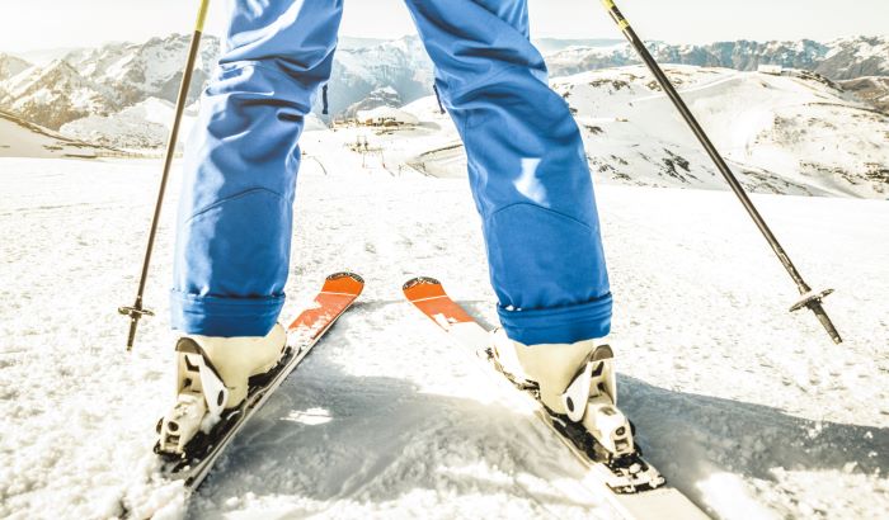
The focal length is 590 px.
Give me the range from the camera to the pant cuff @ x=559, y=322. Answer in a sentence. The distance between the camera and the pant cuff @ x=559, y=322 comes out to 110.3 centimetres.
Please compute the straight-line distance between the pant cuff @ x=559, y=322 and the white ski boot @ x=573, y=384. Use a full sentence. The real-world distance between the pant cuff @ x=559, y=322 and the white ski boot @ x=573, y=384 is approximately 12.0 centimetres.
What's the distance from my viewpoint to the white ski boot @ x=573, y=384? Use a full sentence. The depth at the white ski boot @ x=573, y=384 is 110.4 centimetres.
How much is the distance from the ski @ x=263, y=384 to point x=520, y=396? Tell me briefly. Going straight from the ski @ x=263, y=384 to point x=520, y=396 covers 49.6 centimetres.
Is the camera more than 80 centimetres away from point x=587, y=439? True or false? true
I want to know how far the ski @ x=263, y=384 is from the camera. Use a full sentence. The z-distance from the camera to the ski @ x=263, y=384 is 113.1 centimetres.
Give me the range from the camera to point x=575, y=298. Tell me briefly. Point x=575, y=298 is at a depth of 110.4 centimetres.
